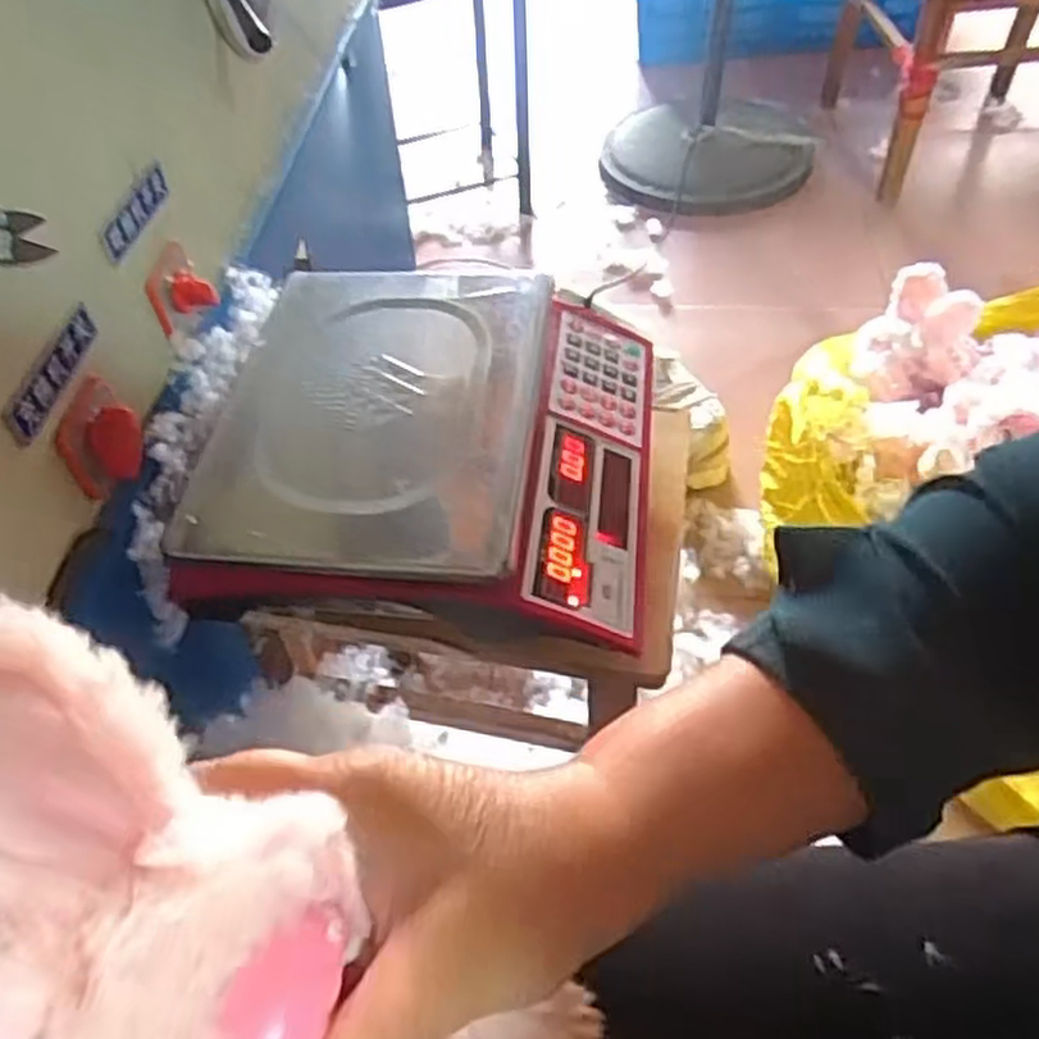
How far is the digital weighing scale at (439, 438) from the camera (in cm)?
66.2
